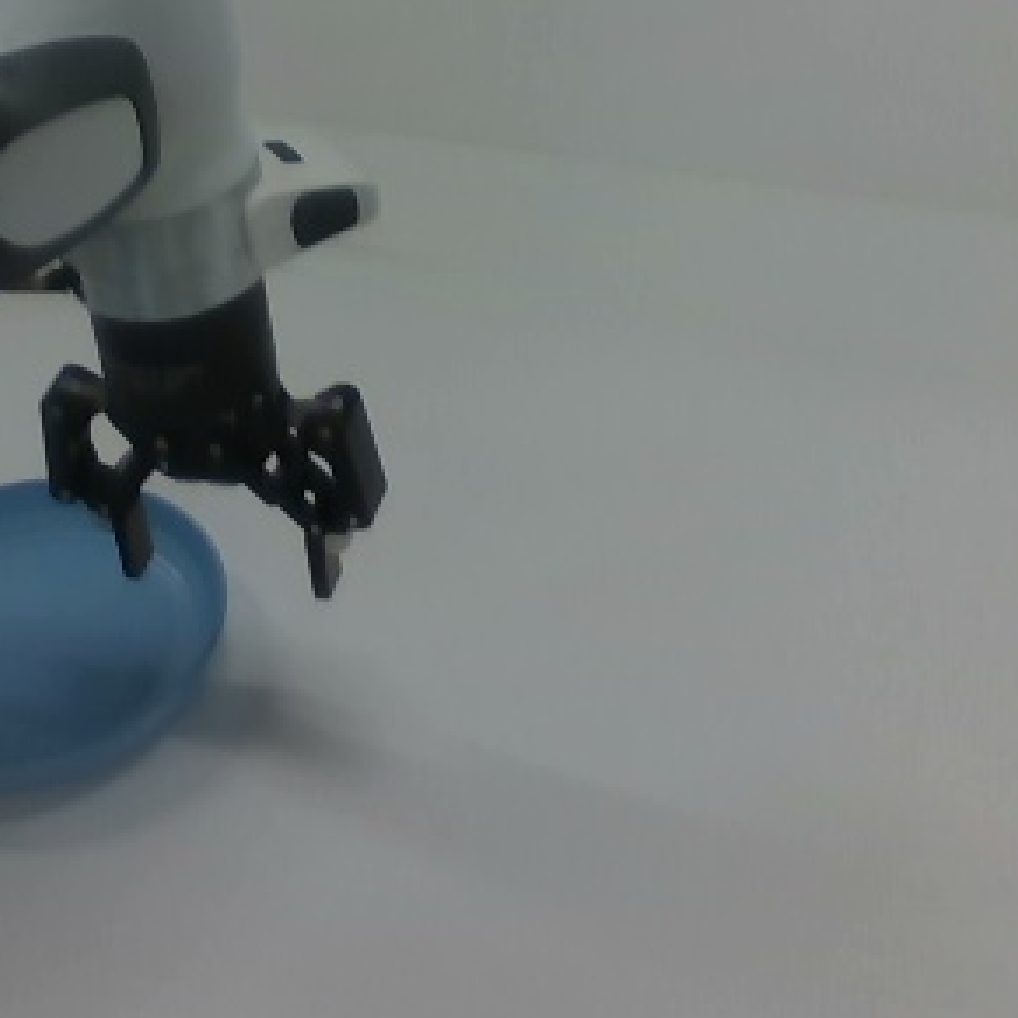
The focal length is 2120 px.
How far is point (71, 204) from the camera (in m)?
0.752
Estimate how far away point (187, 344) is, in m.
0.850
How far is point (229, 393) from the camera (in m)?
0.867
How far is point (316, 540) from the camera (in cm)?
91.4
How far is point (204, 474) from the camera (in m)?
0.915
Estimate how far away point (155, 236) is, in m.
0.816
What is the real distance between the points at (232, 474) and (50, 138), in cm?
22.2
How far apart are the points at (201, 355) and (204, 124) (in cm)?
10.2
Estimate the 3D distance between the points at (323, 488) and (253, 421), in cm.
5.5
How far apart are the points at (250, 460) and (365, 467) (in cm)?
5.1
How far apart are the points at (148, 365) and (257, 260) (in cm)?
6.2
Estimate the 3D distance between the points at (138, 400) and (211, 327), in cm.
4.8
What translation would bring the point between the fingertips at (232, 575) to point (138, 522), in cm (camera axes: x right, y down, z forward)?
-4.3, -2.3, 0.6
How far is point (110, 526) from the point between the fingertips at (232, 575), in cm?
6.0
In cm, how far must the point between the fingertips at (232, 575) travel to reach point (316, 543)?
6.0
